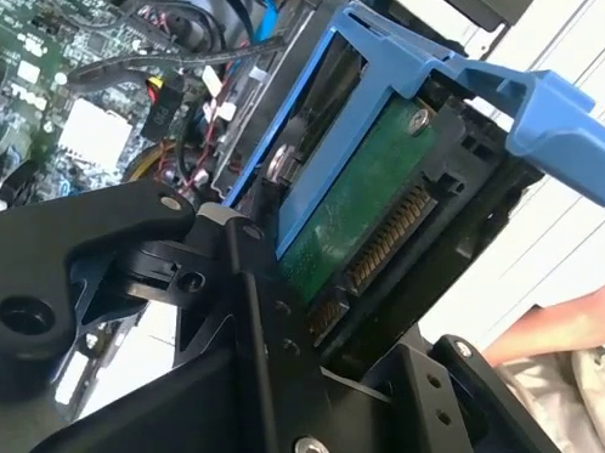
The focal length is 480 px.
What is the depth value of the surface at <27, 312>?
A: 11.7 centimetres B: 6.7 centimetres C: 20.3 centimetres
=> B
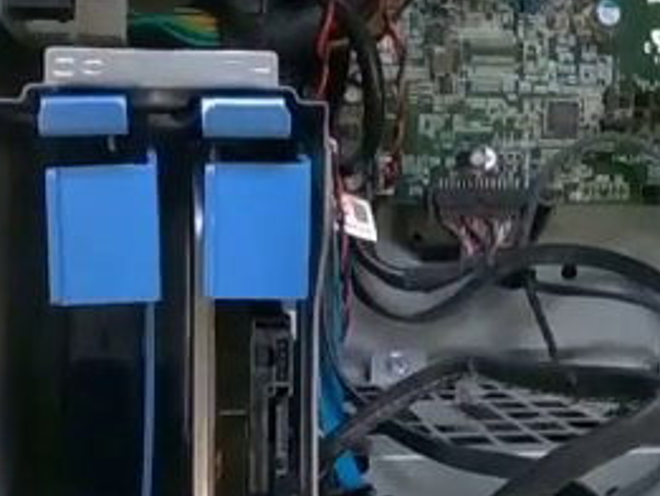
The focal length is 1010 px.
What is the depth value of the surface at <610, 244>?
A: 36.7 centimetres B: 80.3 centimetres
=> A
